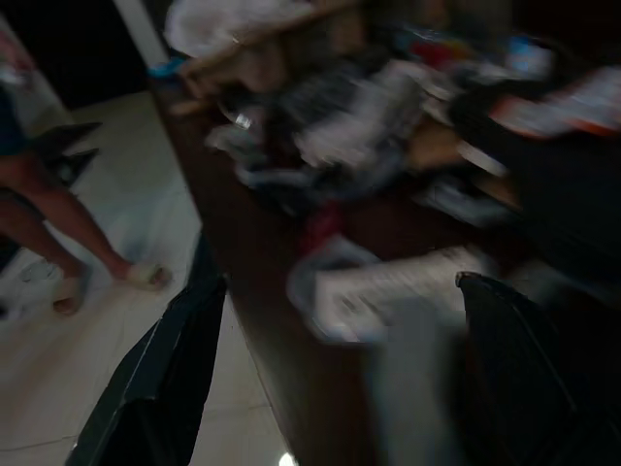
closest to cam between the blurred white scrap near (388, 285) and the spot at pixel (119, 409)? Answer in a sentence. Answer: Between the spot at pixel (119, 409) and the blurred white scrap near (388, 285), the nearer to the camera turns out to be the spot at pixel (119, 409).
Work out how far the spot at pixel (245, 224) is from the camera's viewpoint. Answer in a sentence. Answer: The z-distance from the camera to the spot at pixel (245, 224) is 35.2 centimeters.
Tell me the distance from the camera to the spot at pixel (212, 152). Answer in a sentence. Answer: The spot at pixel (212, 152) has a depth from the camera of 49.3 centimeters.
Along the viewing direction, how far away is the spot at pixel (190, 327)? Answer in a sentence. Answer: The range from the camera to the spot at pixel (190, 327) is 8.2 centimeters.
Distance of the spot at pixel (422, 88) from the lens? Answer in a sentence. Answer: Looking through the camera, the spot at pixel (422, 88) is about 34.4 centimeters away.
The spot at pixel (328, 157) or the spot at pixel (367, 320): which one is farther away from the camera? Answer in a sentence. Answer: Depth comparison of the spot at pixel (328, 157) and the spot at pixel (367, 320): the farther is the spot at pixel (328, 157).
